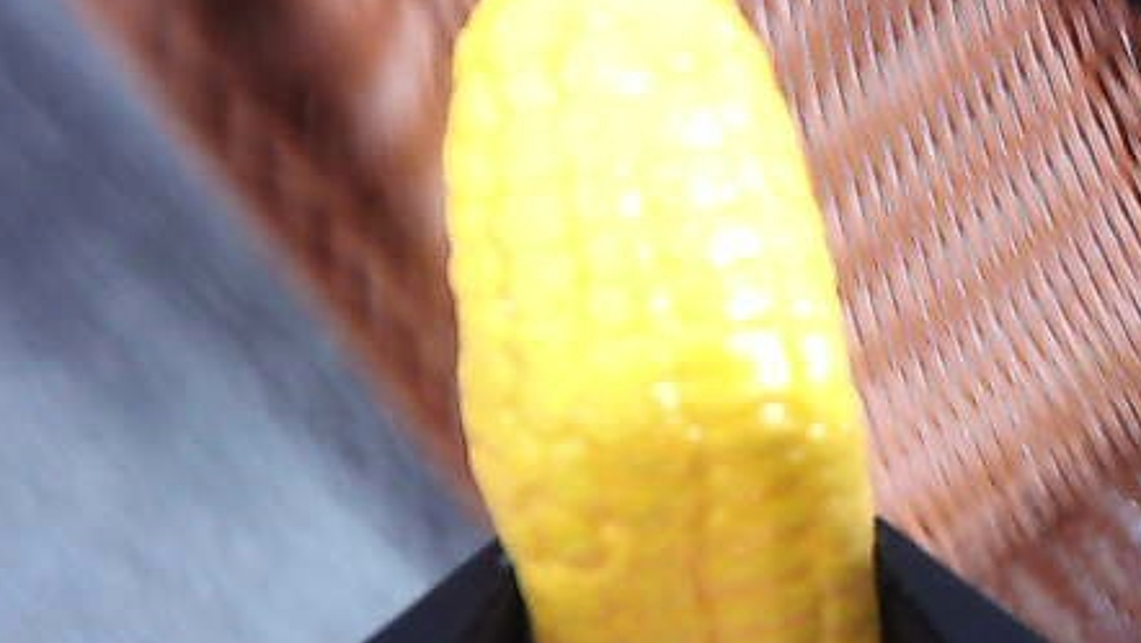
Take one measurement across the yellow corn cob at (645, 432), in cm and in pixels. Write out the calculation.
Actual span ≈ 3.5 cm
Edges: (472, 456), (859, 404)
Apparent span = √((859 - 472)² + (456 - 404)²) = 390 px
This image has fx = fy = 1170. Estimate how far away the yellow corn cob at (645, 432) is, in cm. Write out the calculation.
Depth = focal length × actual span / apparent span = 1170 × 3.5 / 390 = 10.5 cm
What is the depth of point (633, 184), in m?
0.100
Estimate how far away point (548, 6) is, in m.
0.105
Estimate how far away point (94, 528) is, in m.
0.272
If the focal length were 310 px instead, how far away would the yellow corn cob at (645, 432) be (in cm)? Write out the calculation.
Depth = focal length × actual span / apparent span = 310 × 3.5 / 390 = 2.8 cm
